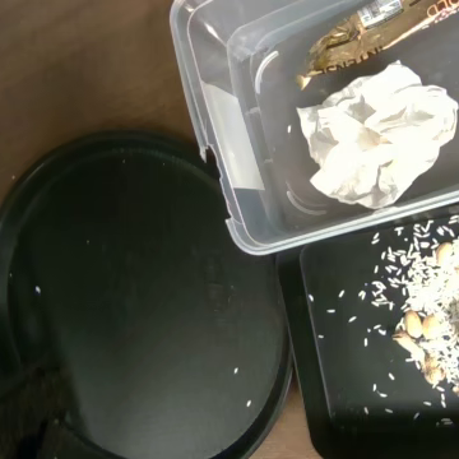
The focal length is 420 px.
To bring the tool in line with the tray at [343, 365], nudge it right.
The fingertips would come level with the tray at [343, 365] after a forward move of 20.4cm.
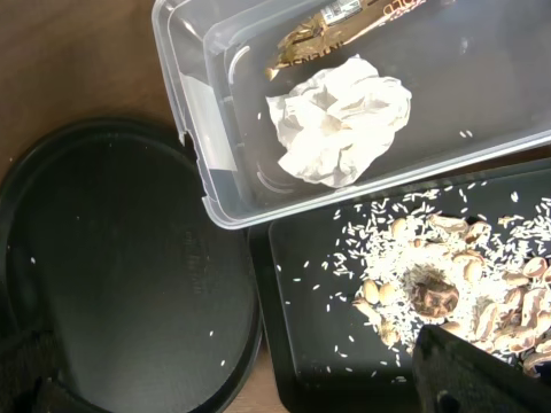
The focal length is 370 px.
To bring the tool in line with the tray at [325, 382], nudge it right.
The fingertips would come level with the tray at [325, 382] after a forward move of 18.1cm.
